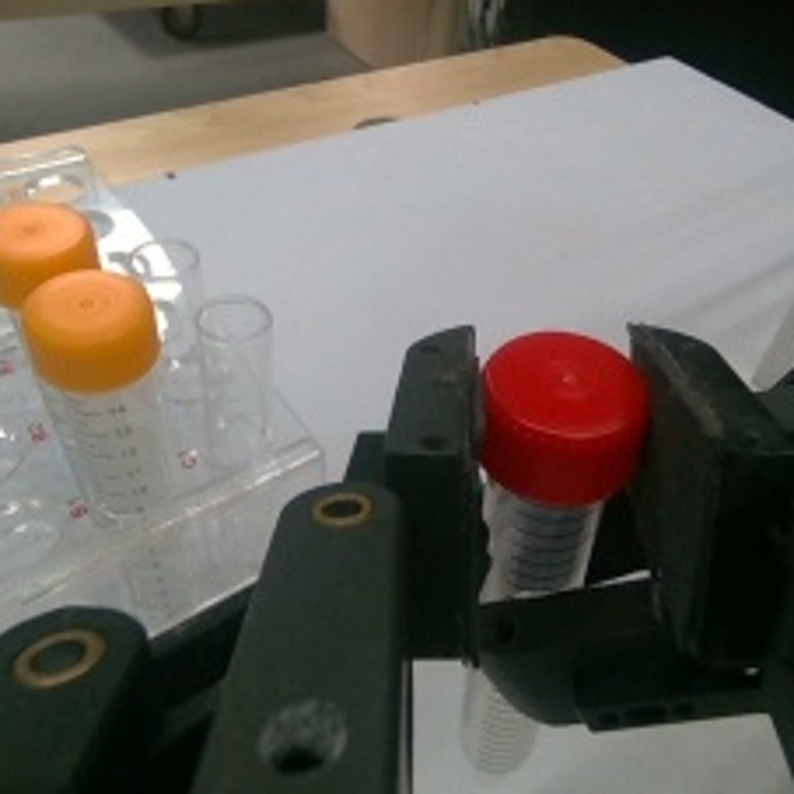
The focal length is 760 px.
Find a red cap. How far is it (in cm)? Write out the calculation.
Position in the image: (564, 390)
Edge pixels: (564, 334), (564, 505)
Apparent span = 505 - 334 = 171 px
True span: about 2.3 cm
Distance = focal length * true span / apparent span = 760 * 2.3 / 171 = 10.2 cm
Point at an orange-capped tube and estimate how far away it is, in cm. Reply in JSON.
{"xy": [85, 313], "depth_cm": 12.7}
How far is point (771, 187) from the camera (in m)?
0.458
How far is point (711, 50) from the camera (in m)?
1.150
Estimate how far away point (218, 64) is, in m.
2.019
